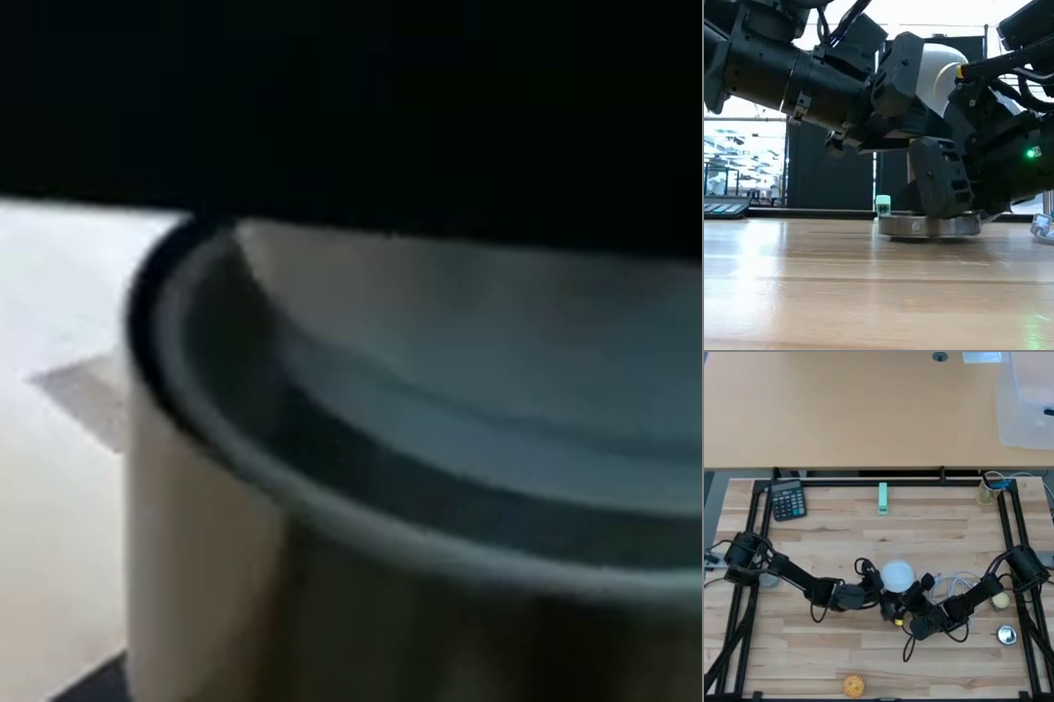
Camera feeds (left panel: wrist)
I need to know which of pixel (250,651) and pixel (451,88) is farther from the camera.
pixel (250,651)
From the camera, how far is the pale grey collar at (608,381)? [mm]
53 mm
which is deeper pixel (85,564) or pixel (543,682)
pixel (85,564)
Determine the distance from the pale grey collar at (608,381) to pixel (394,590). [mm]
12 mm
